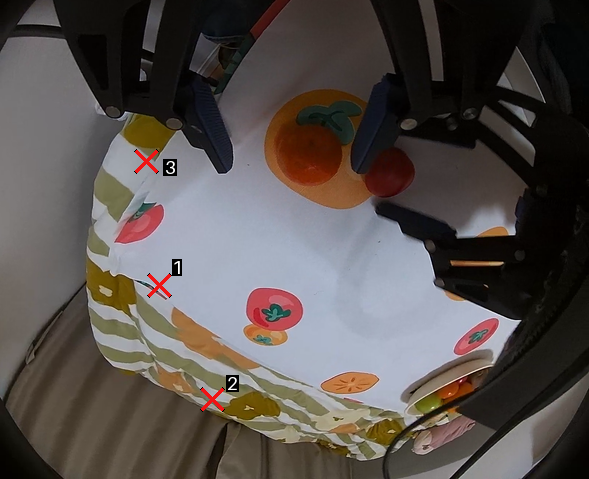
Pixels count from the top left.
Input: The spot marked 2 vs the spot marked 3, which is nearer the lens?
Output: The spot marked 3 is nearer.
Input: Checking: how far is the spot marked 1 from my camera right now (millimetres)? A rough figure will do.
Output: Approximately 216 millimetres.
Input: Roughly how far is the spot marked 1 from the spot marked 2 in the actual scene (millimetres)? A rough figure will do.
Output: About 671 millimetres.
